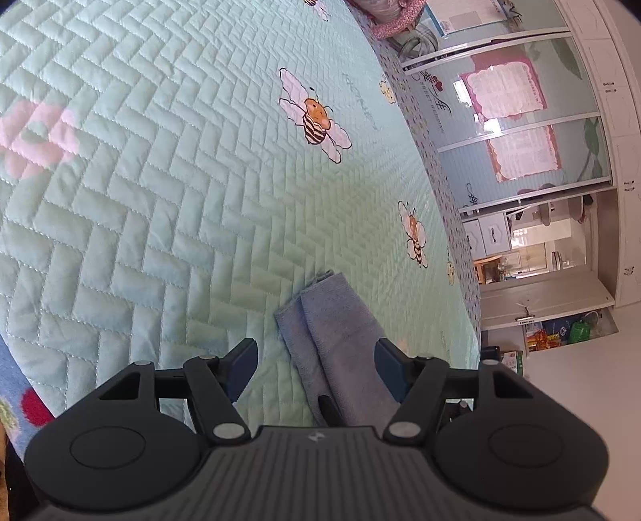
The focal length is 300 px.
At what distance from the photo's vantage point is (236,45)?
0.23 meters

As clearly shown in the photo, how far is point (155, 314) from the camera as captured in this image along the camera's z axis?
5.41 inches

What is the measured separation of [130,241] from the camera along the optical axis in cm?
13.2

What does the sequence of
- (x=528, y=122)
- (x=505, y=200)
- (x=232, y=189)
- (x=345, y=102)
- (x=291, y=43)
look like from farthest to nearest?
(x=505, y=200) → (x=528, y=122) → (x=345, y=102) → (x=291, y=43) → (x=232, y=189)

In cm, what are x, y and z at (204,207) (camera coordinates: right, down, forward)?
(-7.0, -4.0, 17.7)

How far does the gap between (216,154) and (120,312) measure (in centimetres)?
12.7

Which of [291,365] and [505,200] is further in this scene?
[505,200]

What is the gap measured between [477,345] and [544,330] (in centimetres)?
210.1

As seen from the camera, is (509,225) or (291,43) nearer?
(291,43)

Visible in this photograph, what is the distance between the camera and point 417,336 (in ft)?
1.57

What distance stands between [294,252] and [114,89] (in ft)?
0.61

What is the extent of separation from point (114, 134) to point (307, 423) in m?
0.24

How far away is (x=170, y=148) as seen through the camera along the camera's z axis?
0.16 metres

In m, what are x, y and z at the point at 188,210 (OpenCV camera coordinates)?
(-0.076, -0.037, 0.166)

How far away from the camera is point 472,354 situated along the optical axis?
101.5 centimetres

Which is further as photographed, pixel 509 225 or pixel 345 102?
pixel 509 225

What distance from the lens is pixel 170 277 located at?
0.15 metres

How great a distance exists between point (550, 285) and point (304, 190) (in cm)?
352.4

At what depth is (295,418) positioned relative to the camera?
0.21 meters

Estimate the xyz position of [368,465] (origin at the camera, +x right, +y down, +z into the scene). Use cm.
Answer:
(1.0, 3.7, 4.8)

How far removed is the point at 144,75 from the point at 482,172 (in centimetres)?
255.8

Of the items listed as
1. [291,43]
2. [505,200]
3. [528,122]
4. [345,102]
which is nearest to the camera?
[291,43]

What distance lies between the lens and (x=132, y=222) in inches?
5.27
